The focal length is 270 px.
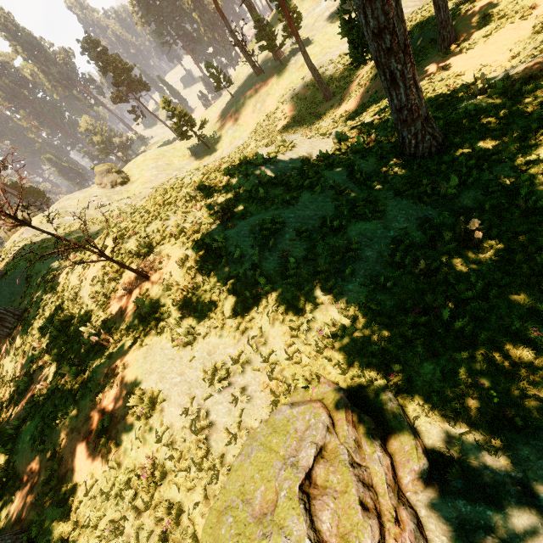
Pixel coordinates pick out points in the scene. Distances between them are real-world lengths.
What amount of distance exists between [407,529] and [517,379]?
316 cm

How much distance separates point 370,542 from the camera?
319 centimetres

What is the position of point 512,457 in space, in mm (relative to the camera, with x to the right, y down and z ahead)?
(3613, 2797, 4078)

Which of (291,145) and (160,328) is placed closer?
(160,328)

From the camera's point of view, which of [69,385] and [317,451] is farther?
[69,385]

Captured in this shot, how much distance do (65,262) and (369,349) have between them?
1690cm

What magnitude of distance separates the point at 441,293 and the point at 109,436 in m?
8.70

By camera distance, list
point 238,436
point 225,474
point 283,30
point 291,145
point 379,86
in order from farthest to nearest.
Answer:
1. point 283,30
2. point 379,86
3. point 291,145
4. point 238,436
5. point 225,474

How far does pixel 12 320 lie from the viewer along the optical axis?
45.9 feet

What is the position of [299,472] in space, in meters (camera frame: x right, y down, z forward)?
(0.40, 2.89, 3.91)

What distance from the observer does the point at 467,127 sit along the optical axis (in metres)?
8.91

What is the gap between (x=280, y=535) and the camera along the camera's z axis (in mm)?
3289

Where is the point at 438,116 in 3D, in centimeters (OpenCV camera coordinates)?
(615, -571, 1002)

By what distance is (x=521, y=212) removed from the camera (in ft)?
22.2

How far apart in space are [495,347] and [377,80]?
21958 millimetres

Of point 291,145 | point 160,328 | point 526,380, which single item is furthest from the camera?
point 291,145

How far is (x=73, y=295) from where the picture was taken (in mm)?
11828

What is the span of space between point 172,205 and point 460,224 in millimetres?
11102

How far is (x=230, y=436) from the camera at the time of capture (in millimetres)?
5789

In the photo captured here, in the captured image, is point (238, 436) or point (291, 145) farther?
point (291, 145)

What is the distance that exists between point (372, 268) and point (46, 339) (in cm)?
1324

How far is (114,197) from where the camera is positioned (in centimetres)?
3559

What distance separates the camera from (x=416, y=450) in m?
4.26
